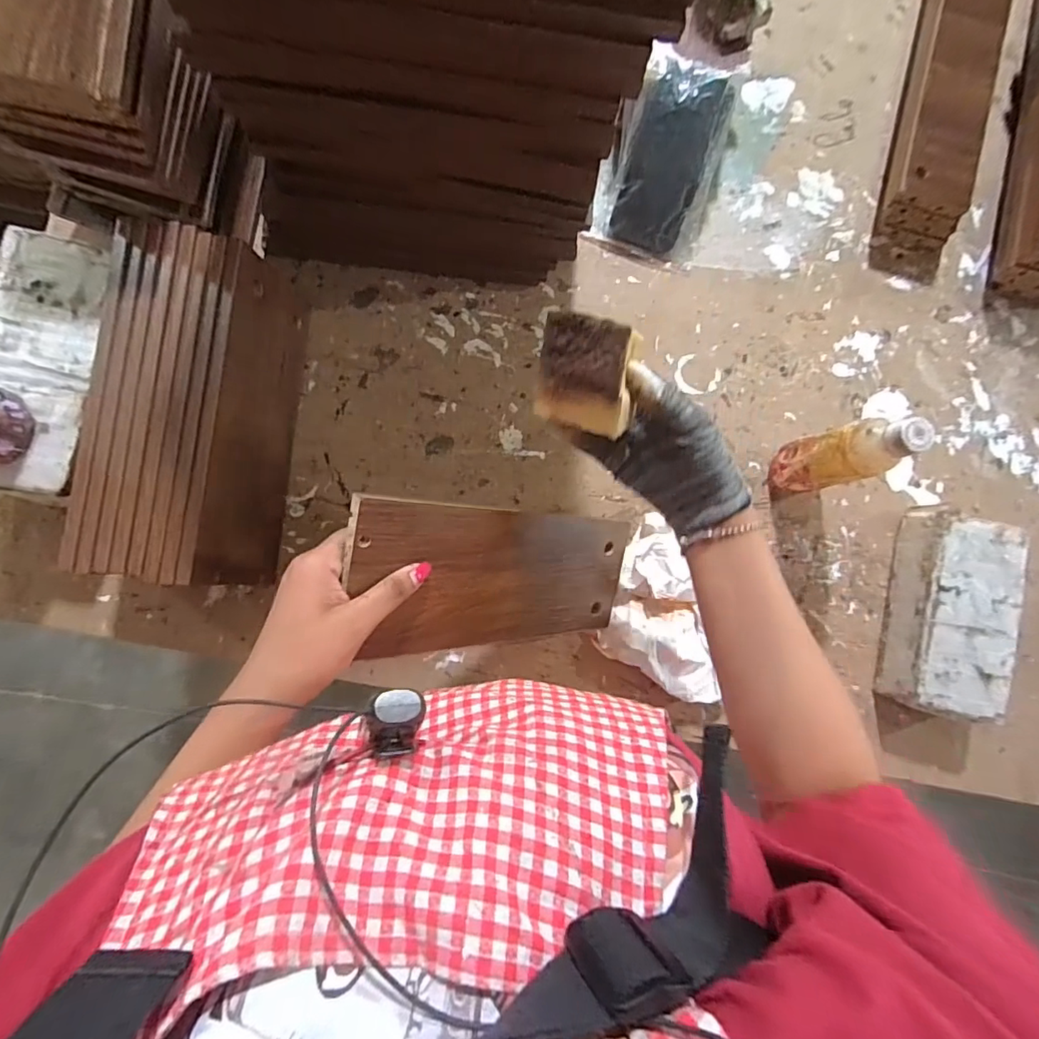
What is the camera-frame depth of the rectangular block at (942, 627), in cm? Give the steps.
Opposite edges: (962, 512), (932, 714)
Actual span across the line of sight ≈ 21.8 cm
Apparent span = √((962 − 932)² + (714 − 512)²) = 204 px
Focal length ≈ 510 px
Depth = focal length × actual span ÷ apparent span = 510 × 21.8 ÷ 204 = 54.5 cm
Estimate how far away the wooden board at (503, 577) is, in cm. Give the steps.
Opposite edges: (342, 573), (614, 601)
Actual span across the line of sight ≈ 23.2 cm
Apparent span = √((614 − 342)² + (601 − 573)²) = 273 px
Depth = focal length × actual span ÷ apparent span = 510 × 23.2 ÷ 273 = 43.3 cm
